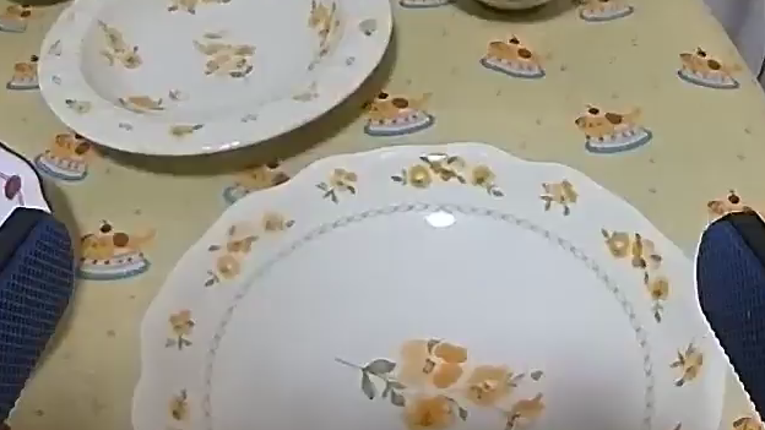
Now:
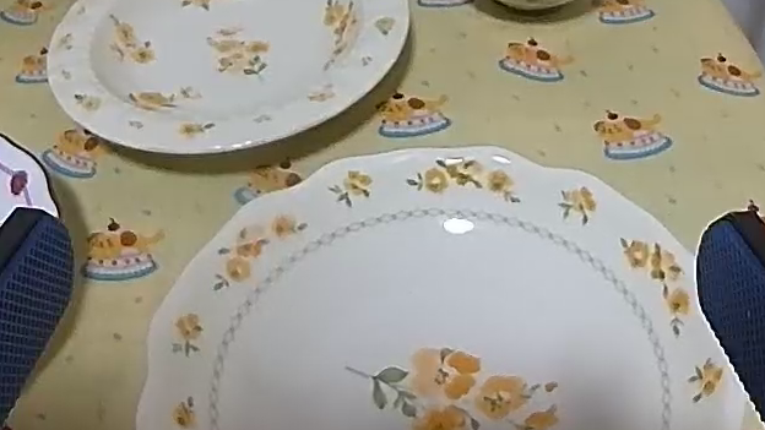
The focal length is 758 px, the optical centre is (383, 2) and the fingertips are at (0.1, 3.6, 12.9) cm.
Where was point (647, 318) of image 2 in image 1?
[629, 305]
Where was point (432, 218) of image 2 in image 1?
[416, 213]
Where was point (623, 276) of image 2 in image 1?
[604, 265]
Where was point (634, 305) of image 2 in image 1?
[615, 293]
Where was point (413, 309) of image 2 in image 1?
[400, 301]
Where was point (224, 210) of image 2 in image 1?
[214, 208]
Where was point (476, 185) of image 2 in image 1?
[459, 180]
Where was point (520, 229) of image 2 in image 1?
[503, 222]
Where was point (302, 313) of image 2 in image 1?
[291, 307]
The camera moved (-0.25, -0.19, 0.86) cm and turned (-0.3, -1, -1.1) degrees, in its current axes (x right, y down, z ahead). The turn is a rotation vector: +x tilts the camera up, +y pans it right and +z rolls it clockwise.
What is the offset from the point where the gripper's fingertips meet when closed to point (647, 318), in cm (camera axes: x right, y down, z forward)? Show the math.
Same point in image 1: (629, 305)
Lens distortion: too large to triangulate
Depth by eye ≈ 26.6 cm
Right of the camera ≈ 10.4 cm
Down from the camera ≈ 12.4 cm
From the fingertips = (right, down, depth) − fingertips = (10.4, 12.4, 26.6) − (0.1, 3.6, 12.9) = (10.3, 8.8, 13.7) cm
Between the fingers? no
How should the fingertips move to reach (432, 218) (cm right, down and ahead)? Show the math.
Same point in image 1: (416, 213)
Lens distortion: small
With the camera's turn undone = (416, 213) rotated by (0.3, 1, 1.1) degrees = (425, 210)
Shift in y = 210 − 218 = -8 px, too small to triangulate
Depth by eye ≈ 31.8 cm
Right of the camera ≈ 2.1 cm
Down from the camera ≈ 9.4 cm
From the fingertips = (right, down, depth) − fingertips = (2.1, 9.4, 31.8) − (0.1, 3.6, 12.9) = (2.0, 5.8, 18.9) cm
Between the fingers? no
